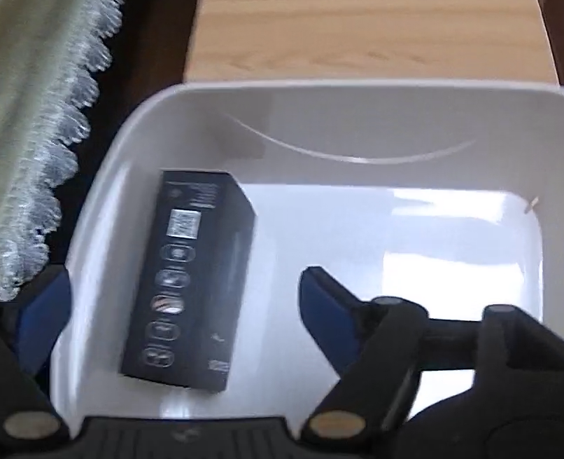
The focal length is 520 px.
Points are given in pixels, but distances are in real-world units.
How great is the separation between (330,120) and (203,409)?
8.05 inches

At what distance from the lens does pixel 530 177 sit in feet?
1.05

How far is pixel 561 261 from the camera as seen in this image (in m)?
0.30

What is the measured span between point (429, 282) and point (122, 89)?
1.765 ft

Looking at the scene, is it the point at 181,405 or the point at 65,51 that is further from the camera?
the point at 65,51

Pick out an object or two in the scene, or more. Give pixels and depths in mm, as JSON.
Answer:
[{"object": "small light-wood table", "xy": [365, 16], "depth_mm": 415}, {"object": "black box", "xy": [190, 282], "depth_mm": 282}]

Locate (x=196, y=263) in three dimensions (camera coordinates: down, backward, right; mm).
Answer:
(19, -285, -47)

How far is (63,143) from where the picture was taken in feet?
1.60

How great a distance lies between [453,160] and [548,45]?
0.17 m

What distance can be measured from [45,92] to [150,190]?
0.857 ft

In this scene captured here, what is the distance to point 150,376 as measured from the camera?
0.881 ft

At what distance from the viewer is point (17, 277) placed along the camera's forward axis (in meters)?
0.42

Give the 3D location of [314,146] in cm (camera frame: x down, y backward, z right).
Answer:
(-5.2, -32.6, 2.1)

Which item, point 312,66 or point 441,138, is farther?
point 312,66

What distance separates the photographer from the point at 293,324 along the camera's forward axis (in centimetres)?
34.5

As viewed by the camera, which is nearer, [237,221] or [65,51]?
[237,221]

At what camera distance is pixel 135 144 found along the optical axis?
0.933ft

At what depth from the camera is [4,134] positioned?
41.5 cm
